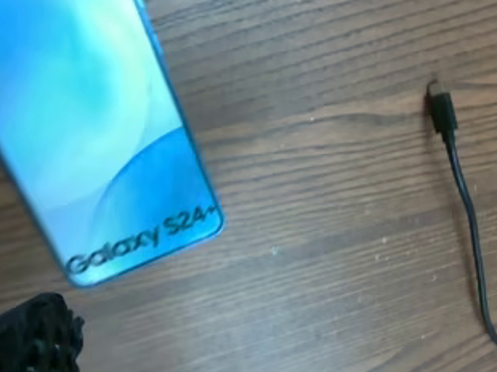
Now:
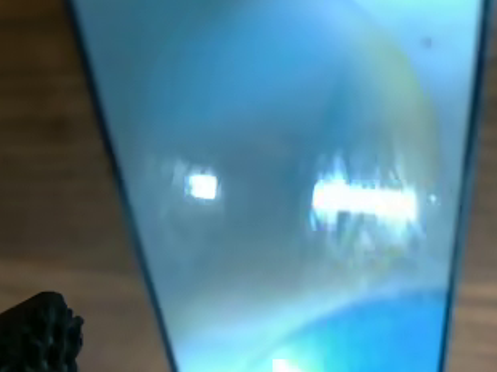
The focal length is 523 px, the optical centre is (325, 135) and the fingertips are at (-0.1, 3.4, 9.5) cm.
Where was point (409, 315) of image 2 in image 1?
[170, 150]
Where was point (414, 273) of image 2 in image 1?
[160, 122]
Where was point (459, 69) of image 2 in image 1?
out of view
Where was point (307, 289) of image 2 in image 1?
[106, 154]
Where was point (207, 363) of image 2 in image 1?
[68, 232]
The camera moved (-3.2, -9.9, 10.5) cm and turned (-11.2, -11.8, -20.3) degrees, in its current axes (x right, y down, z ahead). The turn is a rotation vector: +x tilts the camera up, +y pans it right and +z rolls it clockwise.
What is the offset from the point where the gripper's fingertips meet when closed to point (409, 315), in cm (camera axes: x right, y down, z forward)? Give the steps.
In image 1: (170, 150)
Lens distortion: small
Without the rotation = (170, 150) rotated by (11.2, 11.8, 20.3) degrees = (300, 15)
Disparity in y = 15 - 315 = -300 px
Pixels from centre = 15 - 135 = -120 px
Depth = (focal length * move down - pixels from centre * move ahead) / disparity = (523 * (-9.9) - (-120) * 10.5) / (-300) = (-5177.7 - (-1260)) / (-300) = -3917.7 / (-300) = 13.1 cm
Right of the camera = (x - centre x) * depth / focal length = (409 - 325) * 13.1 / 523 = 2.1 cm
Down from the camera = (y - centre y) * depth / focal length = (315 - 135) * 13.1 / 523 = 4.5 cm
From the fingertips = (right, down, depth) - fingertips = (2.1, 4.5, 13.1) - (-0.1, 3.4, 9.5) = (2.2, 1.1, 3.6) cm
Would the fingertips close on that exact spot? no
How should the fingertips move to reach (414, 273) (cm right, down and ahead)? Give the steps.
In image 1: (160, 122)
Lens distortion: small
Without the rotation = (160, 122) rotated by (11.2, 11.8, 20.3) degrees = (300, -16)
Disparity in y = -16 - 273 = -289 px
Pixels from centre = -16 - 135 = -151 px
Depth = (focal length * move down - pixels from centre * move ahead) / disparity = (523 * (-9.9) - (-151) * 10.5) / (-289) = (-5177.7 - (-1585.5)) / (-289) = -3592.2 / (-289) = 12.4 cm
Right of the camera = (x - centre x) * depth / focal length = (414 - 325) * 12.4 / 523 = 2.1 cm
Down from the camera = (y - centre y) * depth / focal length = (273 - 135) * 12.4 / 523 = 3.3 cm
From the fingertips = (right, down, depth) - fingertips = (2.1, 3.3, 12.4) - (-0.1, 3.4, 9.5) = (2.2, -0.1, 2.9) cm
Would the fingertips close on that exact spot? no
